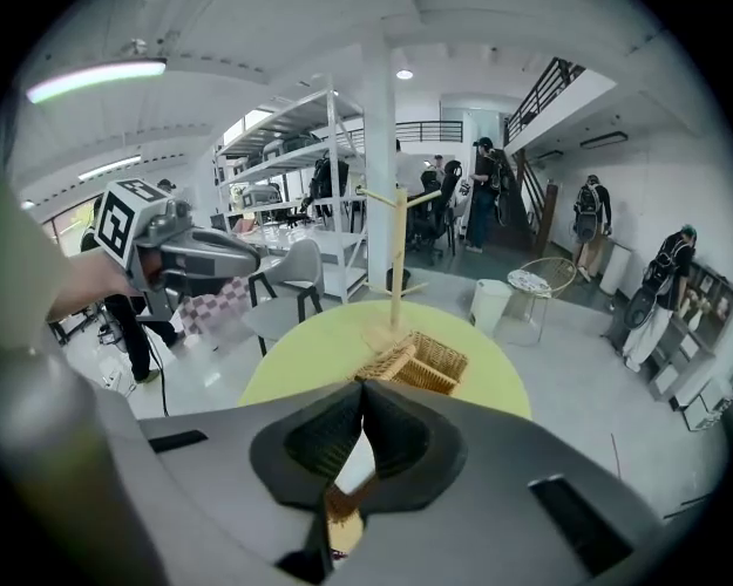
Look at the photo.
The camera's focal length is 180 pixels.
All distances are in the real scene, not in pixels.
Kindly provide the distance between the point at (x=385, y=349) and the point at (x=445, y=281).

Taking depth into account, the point at (x=385, y=349) and the point at (x=445, y=281) are 164 centimetres apart.

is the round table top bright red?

no, it's a yellow-green colour.

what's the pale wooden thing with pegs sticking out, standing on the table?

a small wooden peg stand

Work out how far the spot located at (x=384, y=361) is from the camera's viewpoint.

The camera's distance to the spot located at (x=384, y=361) comes out to 28 centimetres.

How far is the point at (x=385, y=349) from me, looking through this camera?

The point at (x=385, y=349) sits 41 centimetres from the camera.

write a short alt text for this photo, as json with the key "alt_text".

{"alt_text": "fisheye view from a gripper of a round table in a bright workspace, with several people in the background"}

